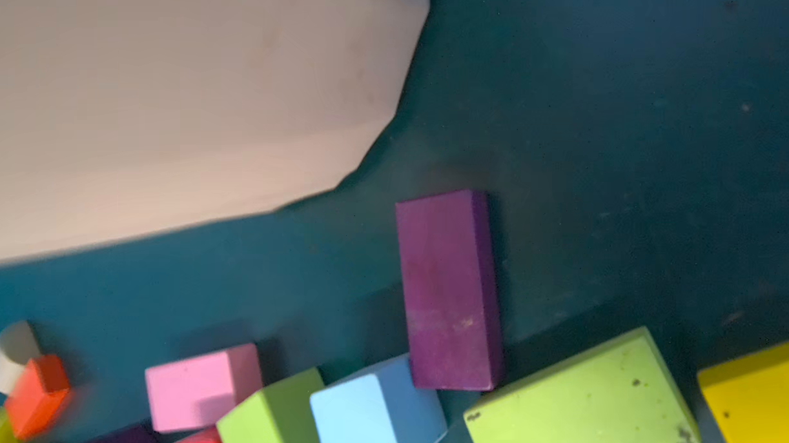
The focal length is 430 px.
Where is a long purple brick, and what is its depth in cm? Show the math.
Pixel: (442, 225)
Opposite edges: (404, 297), (496, 288)
Span in the image = √((496 - 404)² + (297 - 288)²) = 92 px
Physical span ≈ 3.0 cm
Depth = focal length · physical span / span in the image = 430 · 3.0 / 92 = 14.0 cm
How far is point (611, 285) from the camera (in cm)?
13.0
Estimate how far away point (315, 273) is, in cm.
18.1
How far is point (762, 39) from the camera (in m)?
0.11
